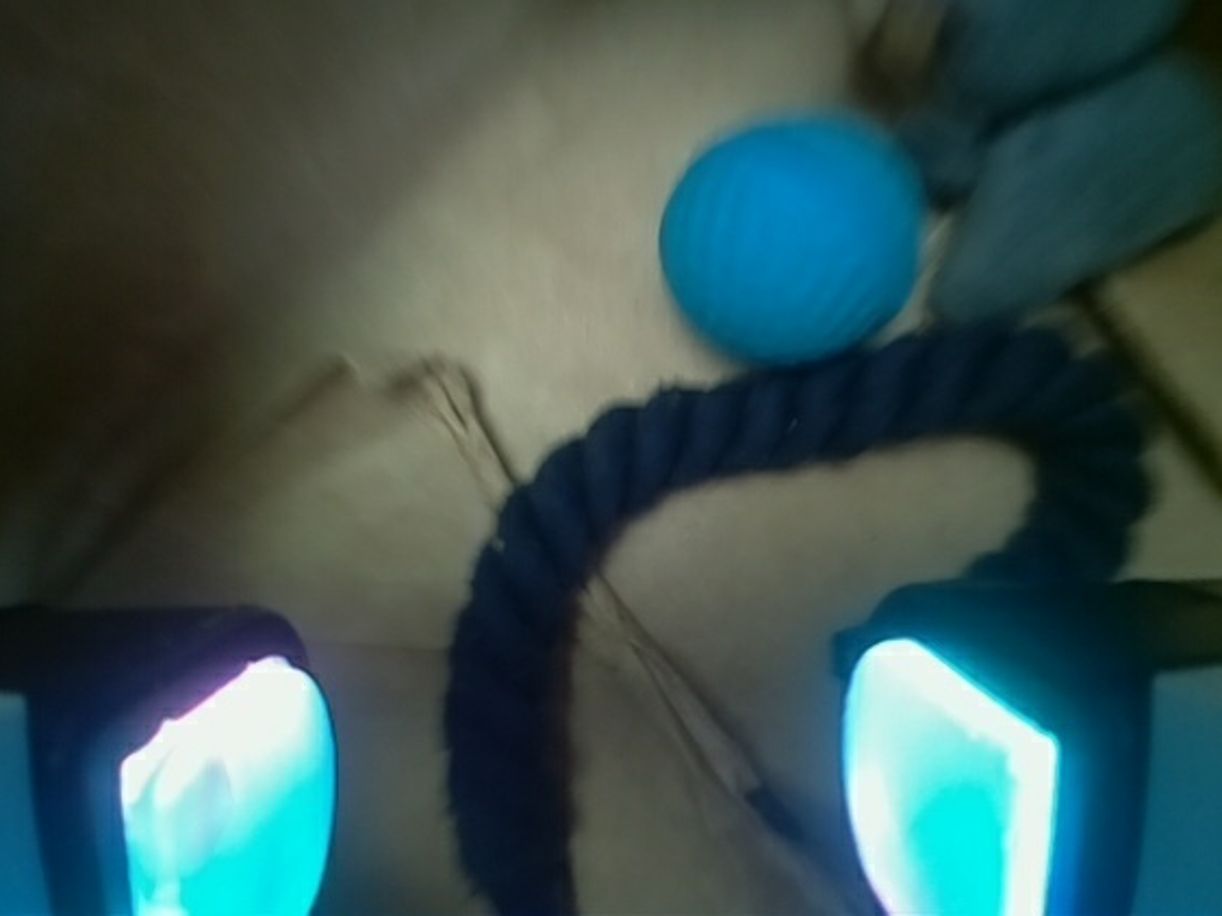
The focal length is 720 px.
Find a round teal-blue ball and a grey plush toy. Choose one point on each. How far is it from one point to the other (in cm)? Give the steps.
Round teal-blue ball: pixel (793, 233), depth ≈ 10.3 cm
Grey plush toy: pixel (1086, 90), depth ≈ 9.8 cm
Offset across the image ≈ 4.8 cm
Depth offset = 10.3 − 9.8 = 0.5 cm
Total distance = √(offset across the image² + depth offset²) = √(4.8² + 0.5²) = 4.8 cm
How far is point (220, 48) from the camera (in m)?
0.104
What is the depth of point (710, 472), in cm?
12.3
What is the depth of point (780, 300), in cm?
10.7
